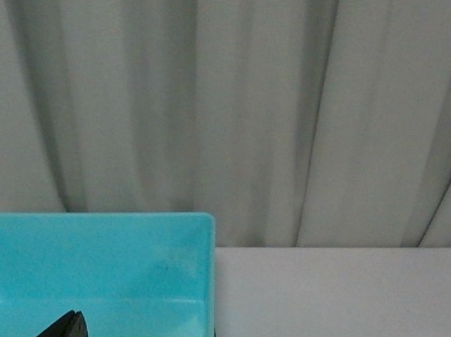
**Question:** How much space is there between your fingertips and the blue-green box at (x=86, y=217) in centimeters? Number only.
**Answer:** 36.0

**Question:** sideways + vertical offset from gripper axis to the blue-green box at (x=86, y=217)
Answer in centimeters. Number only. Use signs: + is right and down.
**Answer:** [-13.7, 14.7]

